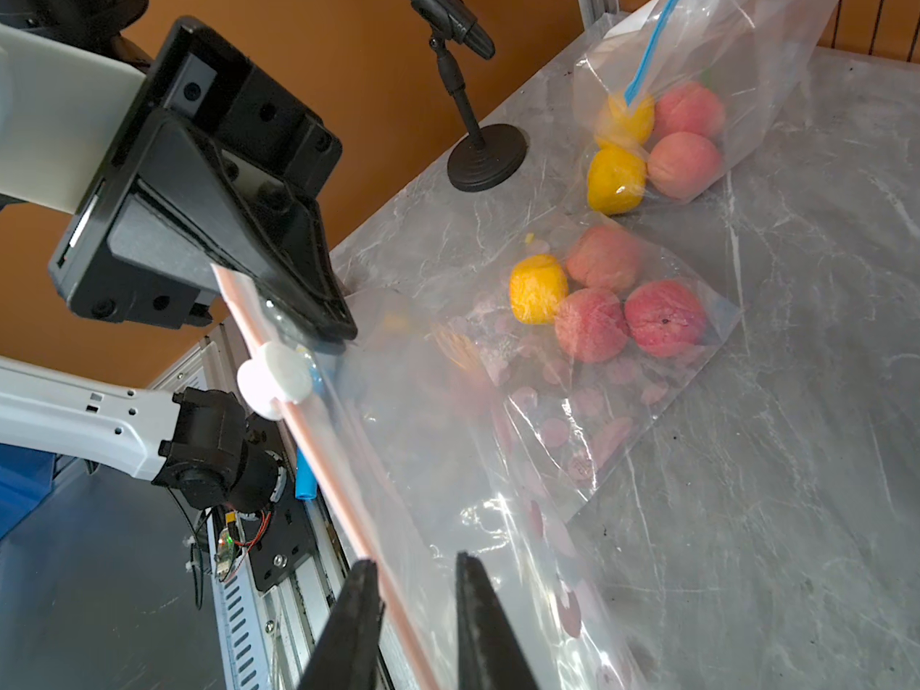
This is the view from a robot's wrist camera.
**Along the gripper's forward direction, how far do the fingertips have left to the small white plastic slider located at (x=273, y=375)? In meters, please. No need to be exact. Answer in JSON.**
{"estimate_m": 0.04}

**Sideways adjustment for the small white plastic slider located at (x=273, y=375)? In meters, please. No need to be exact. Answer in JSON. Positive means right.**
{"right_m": -0.04}

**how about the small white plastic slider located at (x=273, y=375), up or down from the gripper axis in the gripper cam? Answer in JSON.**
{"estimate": "up"}

